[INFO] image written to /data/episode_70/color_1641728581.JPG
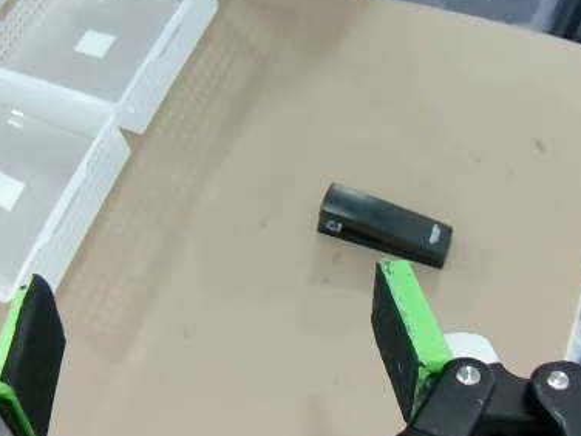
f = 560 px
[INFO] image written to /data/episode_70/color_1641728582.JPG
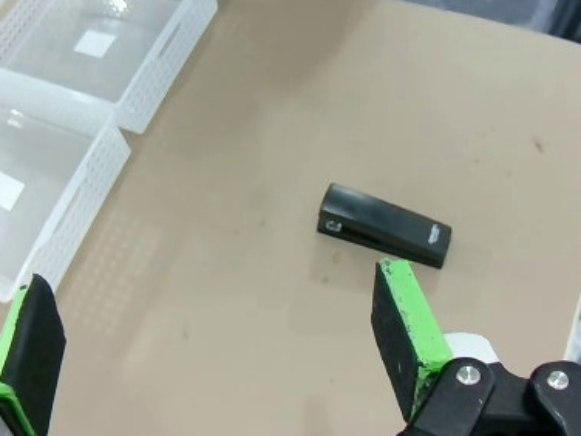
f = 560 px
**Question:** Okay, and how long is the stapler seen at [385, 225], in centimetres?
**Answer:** Approx. 11.3 cm

